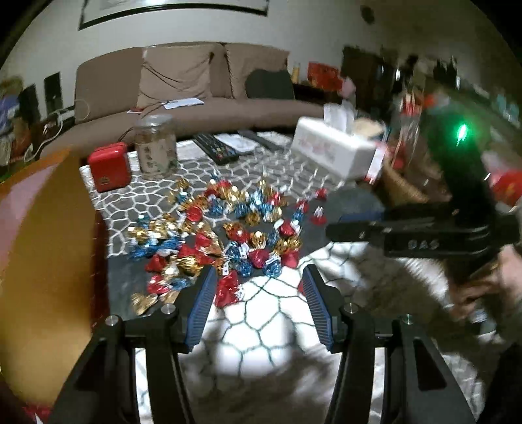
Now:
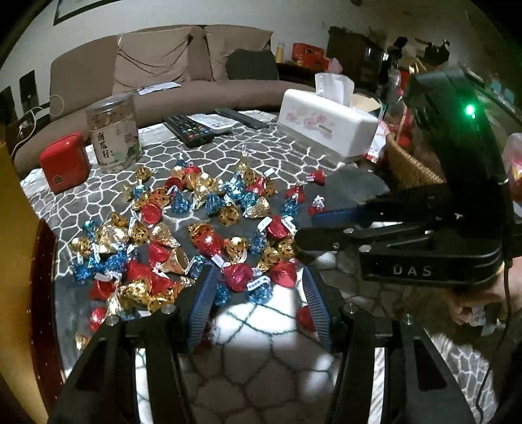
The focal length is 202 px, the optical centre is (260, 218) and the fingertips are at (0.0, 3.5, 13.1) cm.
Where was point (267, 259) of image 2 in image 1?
[279, 248]
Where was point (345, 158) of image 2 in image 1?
[345, 178]
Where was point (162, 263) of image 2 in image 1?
[205, 247]
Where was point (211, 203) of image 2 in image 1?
[240, 209]
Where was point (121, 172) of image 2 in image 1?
[162, 180]
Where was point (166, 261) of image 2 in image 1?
[208, 246]
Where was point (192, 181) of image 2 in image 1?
[225, 193]
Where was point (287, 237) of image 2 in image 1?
[293, 235]
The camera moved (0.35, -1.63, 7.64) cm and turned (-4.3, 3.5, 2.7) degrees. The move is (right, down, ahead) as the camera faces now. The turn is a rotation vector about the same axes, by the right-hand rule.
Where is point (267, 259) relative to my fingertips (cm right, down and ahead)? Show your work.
In image 1: (279, 248)
Lens distortion: small
With the camera's turn undone = (279, 248) rotated by (4.3, -3.5, -2.7) degrees = (268, 232)
Parallax in y = 232 - 259 = -27 px
Pixels from centre = 232 - 218 = 14 px
Depth = (focal length · move down - pixels from centre · move ahead) / parallax = (202 · (-1.63) - 14 · 7.64) / (-27) = (-329.26 - 106.96) / (-27) = -436.22 / (-27) = 16.2 cm
Right of the camera = (x - centre x) · depth / focal length = (267 - 260) · 16.2 / 202 = 0.6 cm
Down from the camera = (y - centre y) · depth / focal length = (259 - 218) · 16.2 / 202 = 3.3 cm
From the fingertips = (right, down, depth) - fingertips = (0.6, 3.3, 16.2) - (0.0, 3.5, 13.1) = (0.6, -0.2, 3.1) cm
Between the fingers? no
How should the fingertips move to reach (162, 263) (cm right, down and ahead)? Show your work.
In image 1: (205, 247)
Lens distortion: too large to triangulate
Estimated depth ≈ 14.7 cm
Right of the camera ≈ -7.9 cm
Down from the camera ≈ 3.6 cm
From the fingertips = (right, down, depth) - fingertips = (-7.9, 3.6, 14.7) - (0.0, 3.5, 13.1) = (-7.9, 0.1, 1.6) cm
Between the fingers? no
